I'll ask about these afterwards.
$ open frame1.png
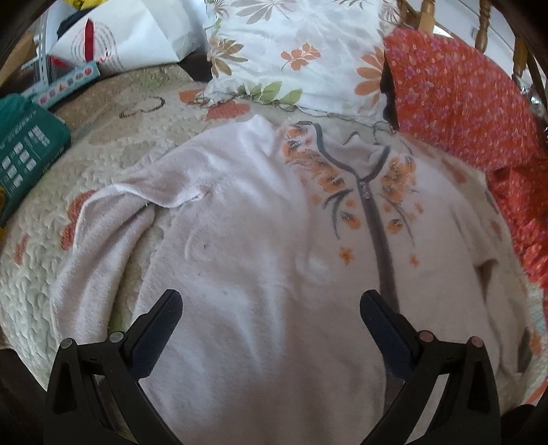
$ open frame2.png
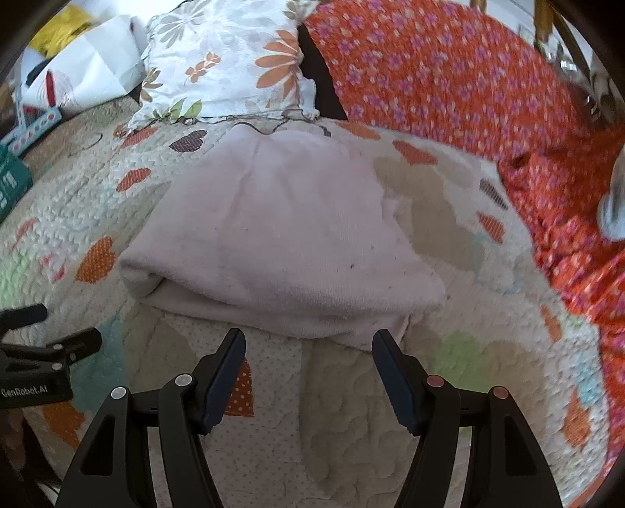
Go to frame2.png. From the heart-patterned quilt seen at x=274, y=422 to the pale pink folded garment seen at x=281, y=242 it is 111 mm.
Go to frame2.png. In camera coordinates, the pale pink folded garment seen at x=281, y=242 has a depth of 143 mm.
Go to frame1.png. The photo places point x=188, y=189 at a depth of 221 mm.
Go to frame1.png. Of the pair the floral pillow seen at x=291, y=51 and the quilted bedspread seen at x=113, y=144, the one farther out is the floral pillow.
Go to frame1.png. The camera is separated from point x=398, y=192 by 262 mm.
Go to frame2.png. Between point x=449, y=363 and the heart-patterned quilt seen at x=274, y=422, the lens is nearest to the heart-patterned quilt seen at x=274, y=422.
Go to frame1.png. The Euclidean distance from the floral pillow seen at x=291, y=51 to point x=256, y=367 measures 515 mm.
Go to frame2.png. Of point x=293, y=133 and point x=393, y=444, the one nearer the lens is point x=393, y=444.
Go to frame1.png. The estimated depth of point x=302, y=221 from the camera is 222 mm.
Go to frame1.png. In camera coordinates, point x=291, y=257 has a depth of 193 mm.
